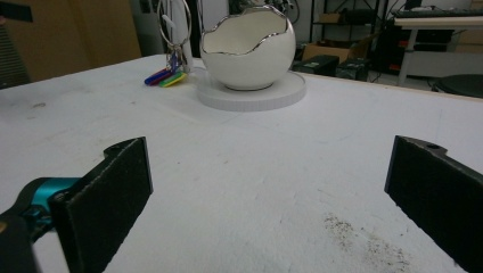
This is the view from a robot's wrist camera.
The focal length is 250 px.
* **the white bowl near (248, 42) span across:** 120 mm.
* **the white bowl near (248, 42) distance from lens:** 389 mm.
